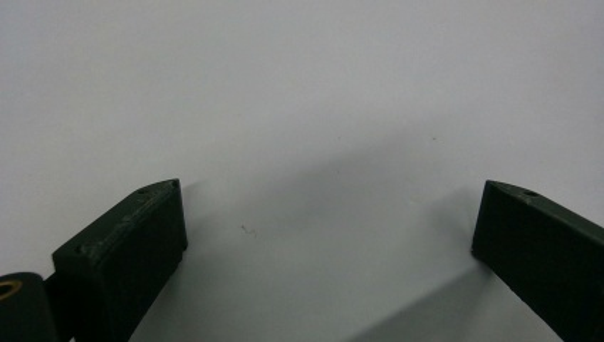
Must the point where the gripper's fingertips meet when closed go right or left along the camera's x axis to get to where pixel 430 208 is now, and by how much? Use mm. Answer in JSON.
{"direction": "right", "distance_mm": 35}

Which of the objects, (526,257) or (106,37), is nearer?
(526,257)

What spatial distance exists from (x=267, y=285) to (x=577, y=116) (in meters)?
0.14

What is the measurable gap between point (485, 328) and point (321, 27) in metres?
0.14

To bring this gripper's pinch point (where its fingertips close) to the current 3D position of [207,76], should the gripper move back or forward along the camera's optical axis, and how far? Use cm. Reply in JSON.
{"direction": "forward", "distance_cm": 2.0}

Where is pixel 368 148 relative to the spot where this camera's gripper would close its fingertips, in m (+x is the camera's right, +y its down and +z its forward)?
(0.015, -0.016, 0.003)

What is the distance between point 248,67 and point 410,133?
0.07 m

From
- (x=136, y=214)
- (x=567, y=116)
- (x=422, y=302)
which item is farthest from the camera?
(x=567, y=116)

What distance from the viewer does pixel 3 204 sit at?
11.0 centimetres

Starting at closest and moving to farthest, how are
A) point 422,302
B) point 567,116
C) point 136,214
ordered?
point 136,214 → point 422,302 → point 567,116

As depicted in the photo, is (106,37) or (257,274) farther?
(106,37)

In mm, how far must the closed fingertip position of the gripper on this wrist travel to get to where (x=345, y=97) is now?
41

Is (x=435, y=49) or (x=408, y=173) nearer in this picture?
(x=408, y=173)

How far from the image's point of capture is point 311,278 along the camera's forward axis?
0.10 metres

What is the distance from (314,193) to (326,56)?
0.217 feet

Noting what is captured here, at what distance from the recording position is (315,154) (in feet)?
0.38

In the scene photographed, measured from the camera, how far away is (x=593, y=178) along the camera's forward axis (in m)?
0.11

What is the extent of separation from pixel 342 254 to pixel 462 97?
8.3 cm

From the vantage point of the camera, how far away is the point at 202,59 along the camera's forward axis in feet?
0.45

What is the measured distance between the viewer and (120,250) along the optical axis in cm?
6.2

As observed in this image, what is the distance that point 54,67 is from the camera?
0.14 metres

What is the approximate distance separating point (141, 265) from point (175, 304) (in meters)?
0.03

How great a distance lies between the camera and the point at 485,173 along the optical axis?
0.11m

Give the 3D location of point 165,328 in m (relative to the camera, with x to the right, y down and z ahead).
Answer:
(-0.040, 0.046, 0.089)

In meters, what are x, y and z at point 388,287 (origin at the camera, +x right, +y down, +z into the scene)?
(0.027, 0.036, 0.096)

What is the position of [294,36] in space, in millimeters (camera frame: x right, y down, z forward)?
(-4, -63, 144)

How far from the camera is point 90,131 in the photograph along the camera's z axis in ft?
0.40
